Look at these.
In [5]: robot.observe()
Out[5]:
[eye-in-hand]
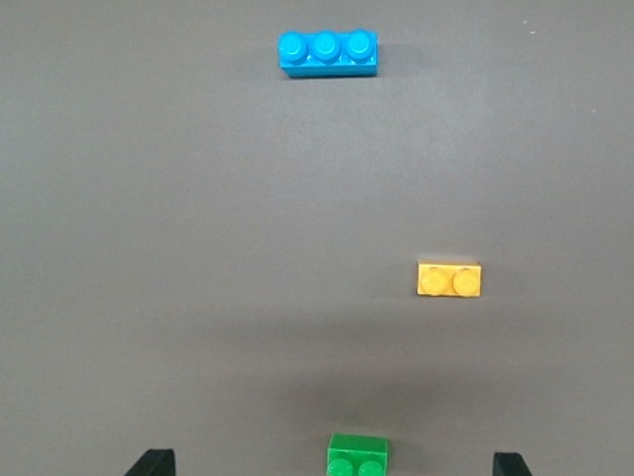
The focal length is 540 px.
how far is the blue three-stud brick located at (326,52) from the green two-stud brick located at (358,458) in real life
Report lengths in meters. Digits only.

0.41

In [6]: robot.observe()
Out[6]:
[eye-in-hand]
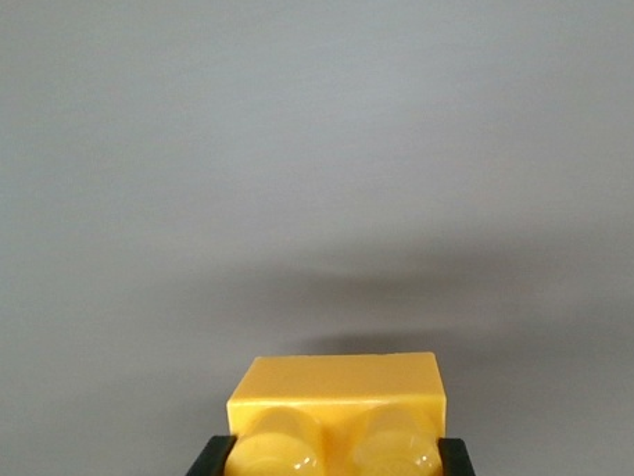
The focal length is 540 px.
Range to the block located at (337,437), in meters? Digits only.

0.15

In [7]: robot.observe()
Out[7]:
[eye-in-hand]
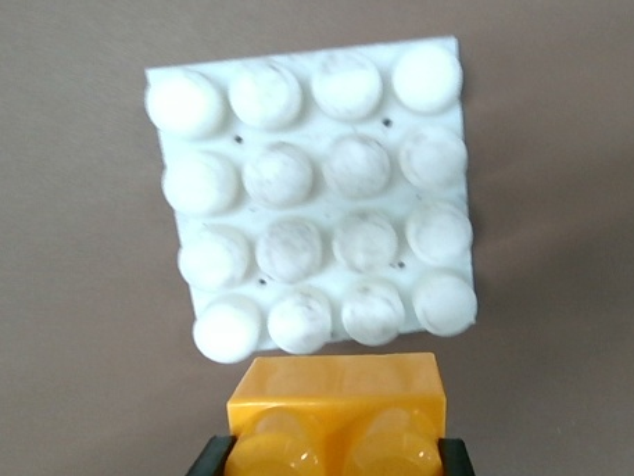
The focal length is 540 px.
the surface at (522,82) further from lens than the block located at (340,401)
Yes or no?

yes

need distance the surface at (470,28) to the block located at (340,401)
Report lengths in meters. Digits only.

0.16

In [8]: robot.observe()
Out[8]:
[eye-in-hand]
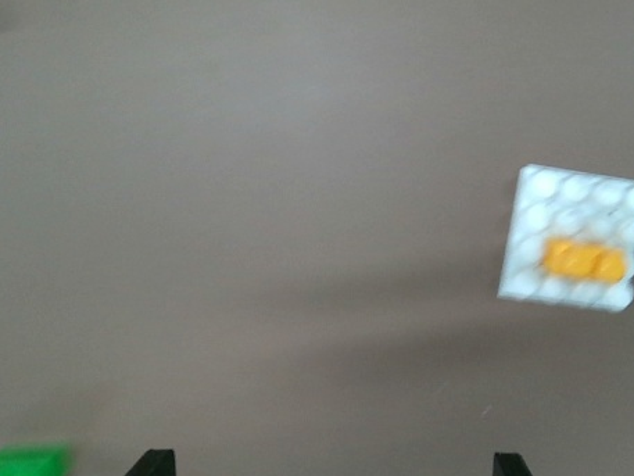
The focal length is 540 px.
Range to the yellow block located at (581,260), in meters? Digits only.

0.46

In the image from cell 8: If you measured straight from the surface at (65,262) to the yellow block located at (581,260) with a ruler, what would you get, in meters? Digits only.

0.48

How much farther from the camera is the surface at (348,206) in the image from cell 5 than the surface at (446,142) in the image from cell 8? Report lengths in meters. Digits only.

0.07

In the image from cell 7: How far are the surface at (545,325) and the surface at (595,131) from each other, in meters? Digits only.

0.09

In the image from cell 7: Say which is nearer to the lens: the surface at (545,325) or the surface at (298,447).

surface at (298,447)

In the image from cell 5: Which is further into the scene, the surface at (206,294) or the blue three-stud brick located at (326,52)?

surface at (206,294)

